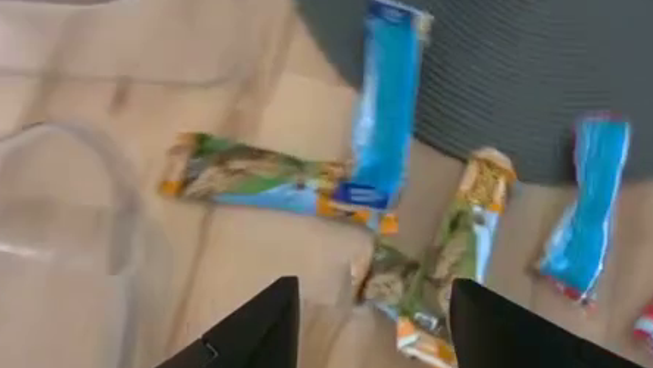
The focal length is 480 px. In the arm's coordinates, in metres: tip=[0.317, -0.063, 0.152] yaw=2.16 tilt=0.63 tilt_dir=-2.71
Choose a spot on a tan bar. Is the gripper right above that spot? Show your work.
Tan bar: at (461, 242)
Where the gripper would land: (320, 327)
Offset right in the picture ≈ 0.070 m
Offset up in the picture ≈ 0.042 m
Picture right, in the arm's axes = (cos(yaw), sin(yaw)) = (cos(2.16), sin(2.16)) = (-0.556, 0.831)
Picture up, in the arm's axes = (-sin(yaw), cos(yaw)) = (-0.831, -0.556)
Move = offset right * picture right + offset up * picture up = 0.070 * (-0.556, 0.831) + 0.042 * (-0.831, -0.556) = (-0.074, 0.035) m
Target = tip + move = (0.317, -0.063) + (-0.074, 0.035) = (0.243, -0.028) m
Length of the move = sqrt((-0.074)^2 + 0.035^2) = 0.082 m
Lined up (within 0.02 m)? 0.082 >= 0.02, so no
